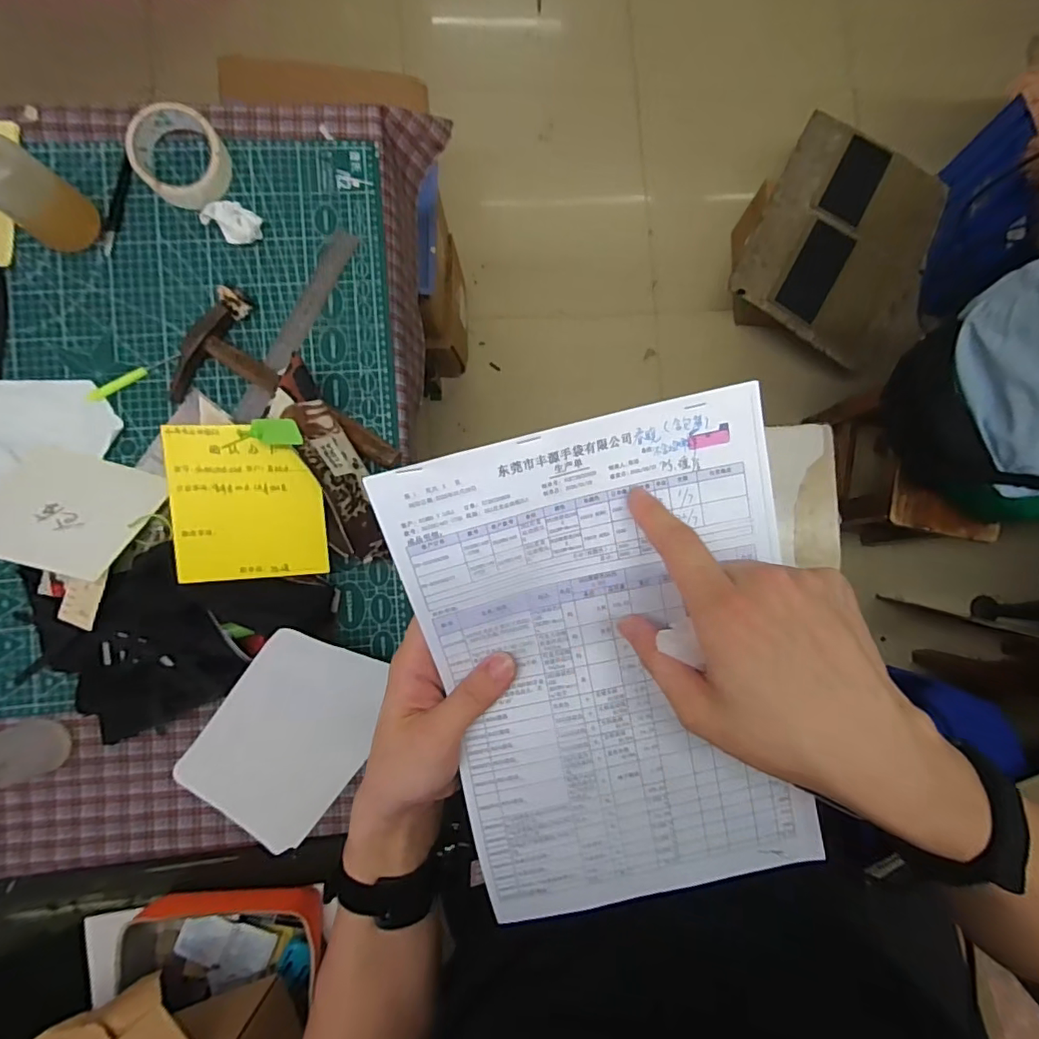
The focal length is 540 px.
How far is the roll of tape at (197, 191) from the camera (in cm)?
56.2
